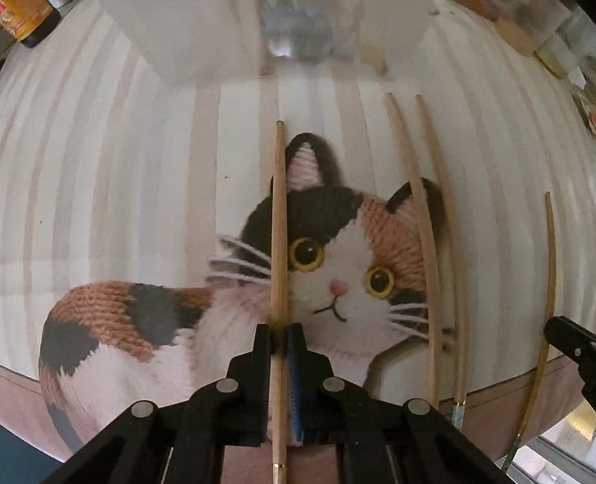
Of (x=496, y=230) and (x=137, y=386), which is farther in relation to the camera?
(x=496, y=230)

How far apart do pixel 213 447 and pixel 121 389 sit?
0.11 meters

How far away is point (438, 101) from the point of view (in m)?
0.15

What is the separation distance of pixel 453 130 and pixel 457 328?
0.13 metres

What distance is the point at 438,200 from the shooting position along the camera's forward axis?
0.491 ft

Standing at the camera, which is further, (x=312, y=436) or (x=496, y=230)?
(x=496, y=230)

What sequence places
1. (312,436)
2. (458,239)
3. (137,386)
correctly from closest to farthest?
(312,436)
(137,386)
(458,239)

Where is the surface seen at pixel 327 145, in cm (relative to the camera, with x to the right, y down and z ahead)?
(1.7, -5.6, 14.9)

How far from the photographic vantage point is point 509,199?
5.93 inches

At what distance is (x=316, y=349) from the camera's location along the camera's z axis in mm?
126

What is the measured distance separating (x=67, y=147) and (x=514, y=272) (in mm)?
339

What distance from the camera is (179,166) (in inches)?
5.61

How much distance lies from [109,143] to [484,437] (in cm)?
33.4

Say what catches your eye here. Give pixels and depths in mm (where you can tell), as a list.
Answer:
- striped mat [105, 189]: 140 mm
- sauce bottle [20, 10]
- wooden chopstick [279, 234]: 132 mm
- clear plastic utensil tray [275, 10]

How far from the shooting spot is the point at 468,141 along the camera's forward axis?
0.15 metres

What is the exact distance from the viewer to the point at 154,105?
0.489ft

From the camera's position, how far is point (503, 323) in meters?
0.14

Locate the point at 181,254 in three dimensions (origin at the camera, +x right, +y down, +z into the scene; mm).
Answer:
(-62, 6, 134)
